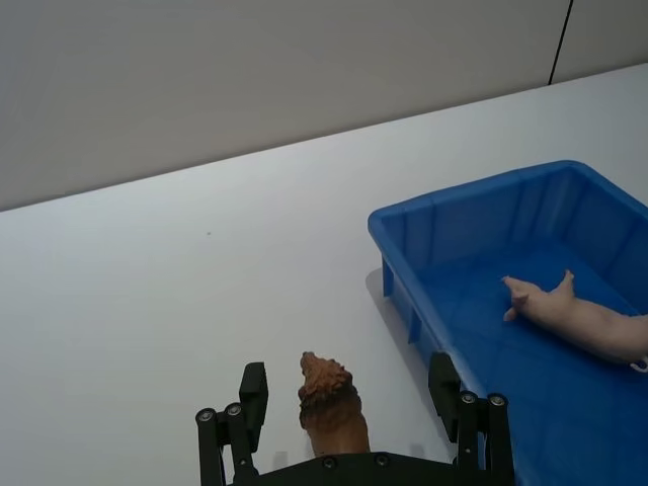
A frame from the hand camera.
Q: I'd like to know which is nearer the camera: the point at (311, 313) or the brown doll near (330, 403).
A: the brown doll near (330, 403)
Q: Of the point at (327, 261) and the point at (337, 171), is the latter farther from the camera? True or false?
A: true
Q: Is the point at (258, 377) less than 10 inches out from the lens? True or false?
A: true
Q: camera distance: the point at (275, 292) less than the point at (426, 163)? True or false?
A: true
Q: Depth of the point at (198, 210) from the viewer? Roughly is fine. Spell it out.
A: sixteen inches
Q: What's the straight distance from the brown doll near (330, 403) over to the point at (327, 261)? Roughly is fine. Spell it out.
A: seven inches
